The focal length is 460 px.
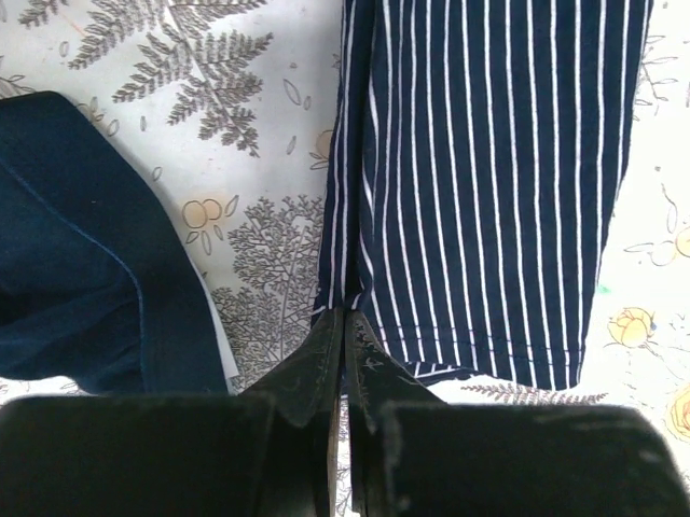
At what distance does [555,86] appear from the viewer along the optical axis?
14.2 cm

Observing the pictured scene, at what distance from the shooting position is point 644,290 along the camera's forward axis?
0.17 metres

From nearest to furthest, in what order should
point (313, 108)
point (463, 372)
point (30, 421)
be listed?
point (30, 421) < point (313, 108) < point (463, 372)

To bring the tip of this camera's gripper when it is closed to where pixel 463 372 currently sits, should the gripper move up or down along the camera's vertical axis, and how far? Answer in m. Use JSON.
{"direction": "down", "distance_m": 0.026}

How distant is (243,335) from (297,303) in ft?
0.10

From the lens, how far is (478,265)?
6.55 inches

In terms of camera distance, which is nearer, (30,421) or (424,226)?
(30,421)

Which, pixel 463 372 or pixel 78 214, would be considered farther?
pixel 463 372

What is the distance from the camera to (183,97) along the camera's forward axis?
0.536ft

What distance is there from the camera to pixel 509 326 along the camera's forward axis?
172 millimetres

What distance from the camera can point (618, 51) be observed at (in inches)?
5.45

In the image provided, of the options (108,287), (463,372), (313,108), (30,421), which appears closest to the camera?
(30,421)

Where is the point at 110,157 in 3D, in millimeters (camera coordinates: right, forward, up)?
(-82, 162, 35)

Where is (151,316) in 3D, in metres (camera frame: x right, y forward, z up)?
(-0.063, 0.151, -0.019)

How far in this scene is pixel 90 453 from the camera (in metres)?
0.03

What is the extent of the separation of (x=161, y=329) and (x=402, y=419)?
0.465 feet

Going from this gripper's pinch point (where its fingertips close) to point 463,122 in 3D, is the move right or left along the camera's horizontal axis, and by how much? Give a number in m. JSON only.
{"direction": "right", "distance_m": 0.039}

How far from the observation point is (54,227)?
143 mm

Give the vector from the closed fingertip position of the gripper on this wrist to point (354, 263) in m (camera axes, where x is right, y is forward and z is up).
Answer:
(0.004, 0.024, 0.018)

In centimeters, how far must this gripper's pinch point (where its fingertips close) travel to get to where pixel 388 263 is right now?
3.3

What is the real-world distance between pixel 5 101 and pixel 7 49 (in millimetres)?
26

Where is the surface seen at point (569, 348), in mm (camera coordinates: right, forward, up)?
(85, 172, -34)

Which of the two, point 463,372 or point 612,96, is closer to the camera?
point 612,96

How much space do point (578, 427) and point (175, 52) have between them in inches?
6.59

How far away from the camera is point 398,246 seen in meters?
0.17

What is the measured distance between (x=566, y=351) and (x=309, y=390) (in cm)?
12.8

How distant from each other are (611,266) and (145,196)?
0.17 m
